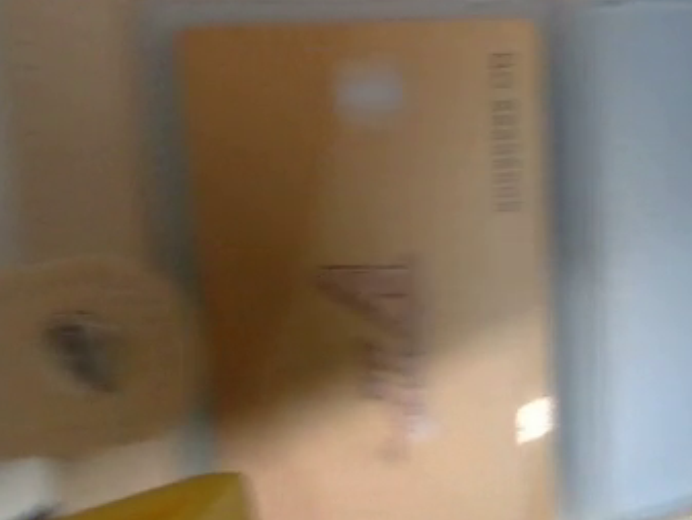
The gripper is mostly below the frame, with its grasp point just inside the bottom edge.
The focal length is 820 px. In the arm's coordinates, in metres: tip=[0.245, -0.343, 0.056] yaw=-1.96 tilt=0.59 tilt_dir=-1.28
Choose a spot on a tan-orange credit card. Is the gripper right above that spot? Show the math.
Tan-orange credit card: at (356, 284)
Going straight down, the gripper lands at: (364, 413)
Offset right in the image ≈ -0.001 m
Offset up in the image ≈ 0.020 m
Image right, in the arm's axes = (cos(yaw), sin(yaw)) = (cos(-1.96), sin(-1.96)) = (-0.379, -0.925)
Image up, in the arm's axes = (-sin(yaw), cos(yaw)) = (0.925, -0.379)
Move = offset right × image right + offset up × image up = -0.001 × (-0.379, -0.925) + 0.020 × (0.925, -0.379) = (0.019, -0.007) m
Goal = tip + move = (0.245, -0.343) + (0.019, -0.007) = (0.264, -0.350) m
Length of the move = √(0.019² + (-0.007)²) = 0.02025 m
Lined up (within 0.02 m)? 0.02025 ≥ 0.02, so no
